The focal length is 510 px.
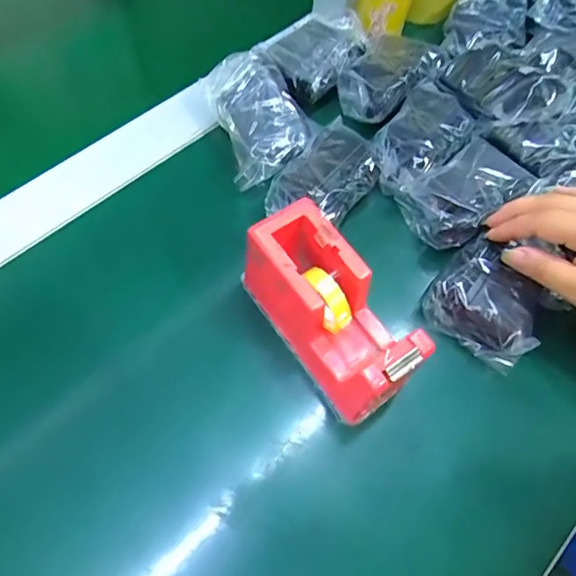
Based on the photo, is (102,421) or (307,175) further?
(102,421)

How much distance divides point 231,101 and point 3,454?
340 millimetres

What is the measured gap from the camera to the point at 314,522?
338mm

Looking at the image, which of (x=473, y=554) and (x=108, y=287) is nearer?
(x=473, y=554)

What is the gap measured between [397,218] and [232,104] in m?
0.166

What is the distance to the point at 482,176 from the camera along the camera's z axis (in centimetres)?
39.5

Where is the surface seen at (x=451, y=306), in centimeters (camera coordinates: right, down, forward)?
(11.6, 1.3, 36.0)

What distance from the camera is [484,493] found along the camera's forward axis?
0.334 meters

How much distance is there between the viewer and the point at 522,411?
0.357 meters

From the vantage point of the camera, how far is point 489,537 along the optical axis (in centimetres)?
31.7

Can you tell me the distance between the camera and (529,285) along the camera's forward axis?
35.8 cm

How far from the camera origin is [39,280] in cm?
41.3

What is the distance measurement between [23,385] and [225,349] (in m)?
0.171

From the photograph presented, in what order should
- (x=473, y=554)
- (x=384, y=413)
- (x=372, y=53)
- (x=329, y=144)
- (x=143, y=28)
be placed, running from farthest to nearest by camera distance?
1. (x=143, y=28)
2. (x=372, y=53)
3. (x=329, y=144)
4. (x=384, y=413)
5. (x=473, y=554)

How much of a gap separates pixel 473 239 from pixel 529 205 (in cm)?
4.5

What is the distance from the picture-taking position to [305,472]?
1.123ft

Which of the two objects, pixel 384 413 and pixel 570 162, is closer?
pixel 384 413

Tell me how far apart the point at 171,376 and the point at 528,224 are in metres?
0.292

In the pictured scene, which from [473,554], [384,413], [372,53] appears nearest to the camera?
[473,554]

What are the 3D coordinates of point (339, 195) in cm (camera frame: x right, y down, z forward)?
(3.7, -6.7, 37.0)

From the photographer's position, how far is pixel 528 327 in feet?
1.140

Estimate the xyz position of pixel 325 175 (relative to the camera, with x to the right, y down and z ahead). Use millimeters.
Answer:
(28, -85, 384)
